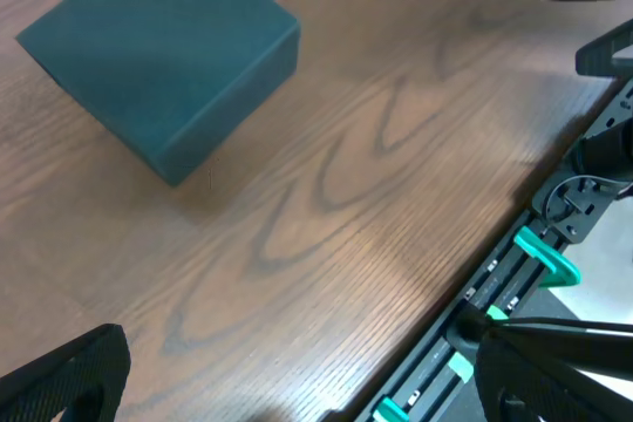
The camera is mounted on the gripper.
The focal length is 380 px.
lateral correction for the container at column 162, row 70: Left by 12.7 centimeters
fingers to the container forward along the gripper's axis: 30.2 centimeters
